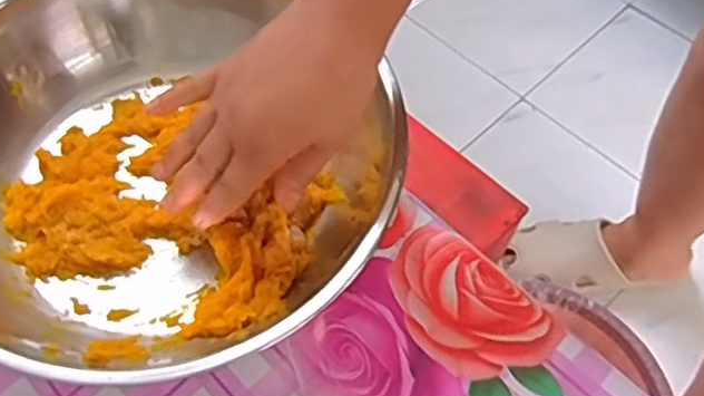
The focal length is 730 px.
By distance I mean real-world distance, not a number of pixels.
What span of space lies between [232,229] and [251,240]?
1.4 cm

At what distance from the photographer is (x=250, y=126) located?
39.5cm

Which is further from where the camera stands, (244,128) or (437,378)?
(437,378)

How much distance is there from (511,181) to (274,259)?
760 mm

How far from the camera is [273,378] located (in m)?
0.44

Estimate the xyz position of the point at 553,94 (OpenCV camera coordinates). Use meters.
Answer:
(0.326, -0.171, 1.246)

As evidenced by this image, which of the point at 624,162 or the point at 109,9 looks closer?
the point at 109,9

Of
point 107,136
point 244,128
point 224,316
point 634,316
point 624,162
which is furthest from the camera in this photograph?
point 624,162

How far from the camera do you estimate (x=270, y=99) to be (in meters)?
0.39

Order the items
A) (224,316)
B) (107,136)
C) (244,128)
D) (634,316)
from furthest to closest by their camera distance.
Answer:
(634,316) > (107,136) > (224,316) > (244,128)

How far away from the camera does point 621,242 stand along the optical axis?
102.4cm

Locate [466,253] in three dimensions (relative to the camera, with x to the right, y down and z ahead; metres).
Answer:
(0.073, 0.036, 0.492)

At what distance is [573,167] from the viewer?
117.1 cm

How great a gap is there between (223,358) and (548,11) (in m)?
1.11

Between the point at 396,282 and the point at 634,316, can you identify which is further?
the point at 634,316

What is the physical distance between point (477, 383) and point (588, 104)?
88.7 cm

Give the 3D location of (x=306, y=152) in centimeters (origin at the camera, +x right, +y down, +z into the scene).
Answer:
(-2.5, -2.5, 40.3)

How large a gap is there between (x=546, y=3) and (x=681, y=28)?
237mm

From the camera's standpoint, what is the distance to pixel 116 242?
0.48 m

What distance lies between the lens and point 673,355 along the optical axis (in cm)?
108.3

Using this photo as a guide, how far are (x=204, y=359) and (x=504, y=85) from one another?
0.96m

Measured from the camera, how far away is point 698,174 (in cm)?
80.7

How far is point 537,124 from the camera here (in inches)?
47.62
